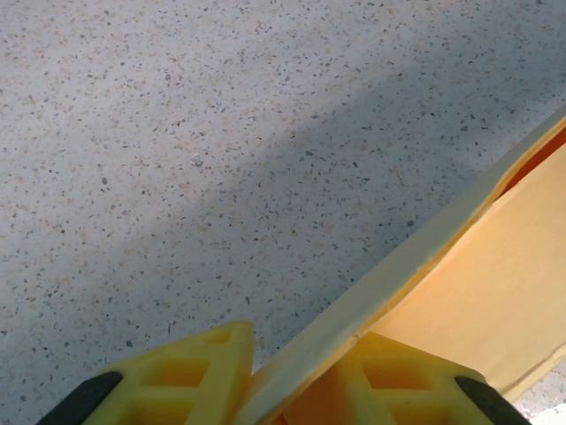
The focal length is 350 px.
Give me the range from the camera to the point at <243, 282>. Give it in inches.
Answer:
In this image, the depth of the point at <243, 282> is roughly 7.9 inches.
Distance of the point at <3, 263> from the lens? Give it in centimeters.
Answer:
The camera sees the point at <3, 263> at a depth of 21.9 centimeters.
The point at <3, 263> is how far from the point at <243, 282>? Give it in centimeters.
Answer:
The point at <243, 282> and the point at <3, 263> are 15.8 centimeters apart.
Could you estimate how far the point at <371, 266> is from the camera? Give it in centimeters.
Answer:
The point at <371, 266> lies at roughly 19.6 centimeters from the camera.
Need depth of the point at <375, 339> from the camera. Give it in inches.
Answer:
The point at <375, 339> has a depth from the camera of 3.1 inches.
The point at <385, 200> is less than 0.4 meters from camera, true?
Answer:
yes
